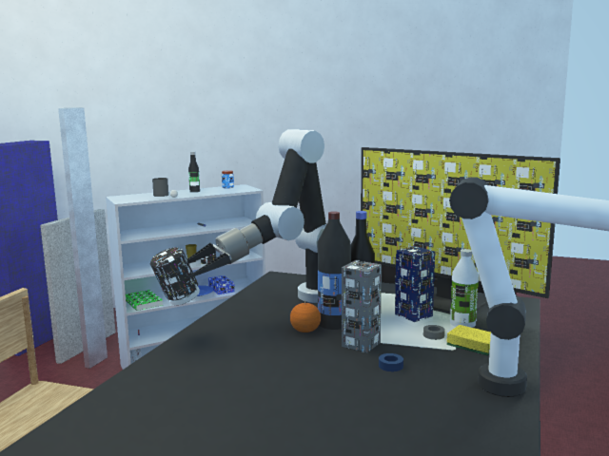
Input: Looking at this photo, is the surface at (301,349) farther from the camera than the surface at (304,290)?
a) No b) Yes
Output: a
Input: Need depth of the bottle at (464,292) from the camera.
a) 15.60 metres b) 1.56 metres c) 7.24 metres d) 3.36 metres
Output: b
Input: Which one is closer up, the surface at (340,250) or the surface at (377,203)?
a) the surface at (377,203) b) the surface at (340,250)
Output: b
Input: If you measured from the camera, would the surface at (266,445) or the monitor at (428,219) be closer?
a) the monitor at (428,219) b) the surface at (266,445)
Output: b
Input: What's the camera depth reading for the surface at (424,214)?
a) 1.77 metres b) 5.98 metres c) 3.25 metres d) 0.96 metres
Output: a
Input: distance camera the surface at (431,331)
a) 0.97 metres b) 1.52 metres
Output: b
